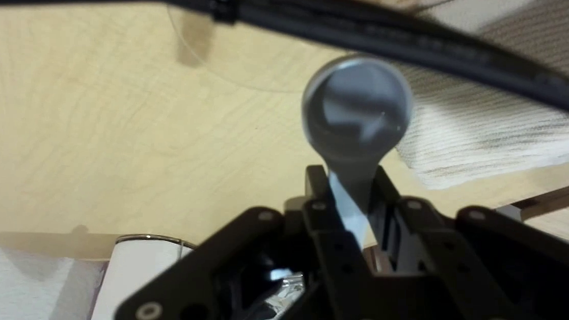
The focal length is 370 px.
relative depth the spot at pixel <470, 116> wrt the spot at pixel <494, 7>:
89 mm
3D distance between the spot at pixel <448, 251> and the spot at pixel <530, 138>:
255 mm
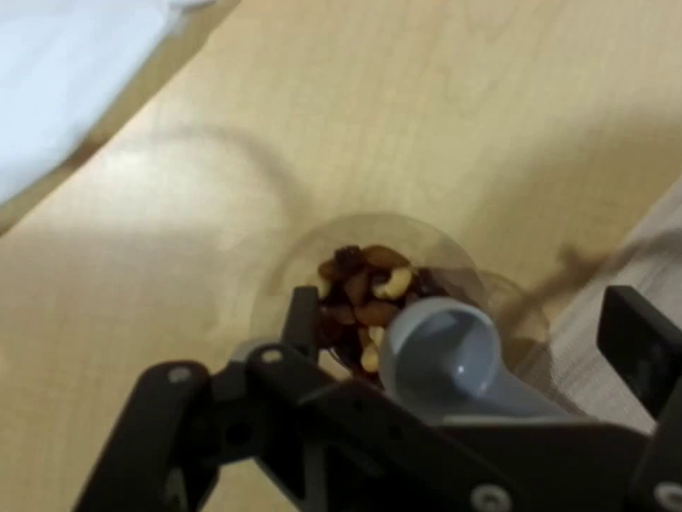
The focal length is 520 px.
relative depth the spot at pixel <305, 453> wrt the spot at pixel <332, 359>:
-155 mm
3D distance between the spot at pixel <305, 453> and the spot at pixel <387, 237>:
170 mm
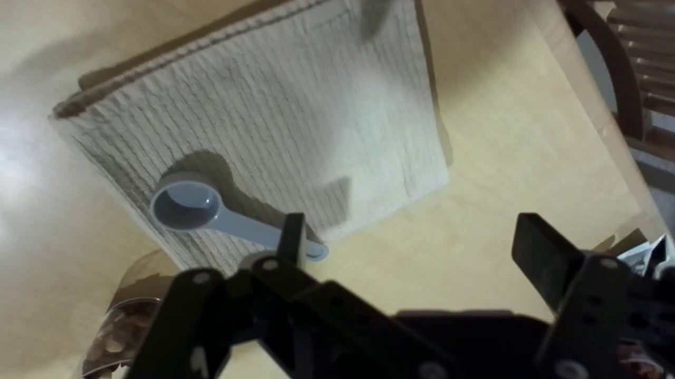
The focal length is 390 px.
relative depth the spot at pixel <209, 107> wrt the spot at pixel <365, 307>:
139 mm
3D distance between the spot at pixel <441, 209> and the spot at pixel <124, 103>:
272 mm
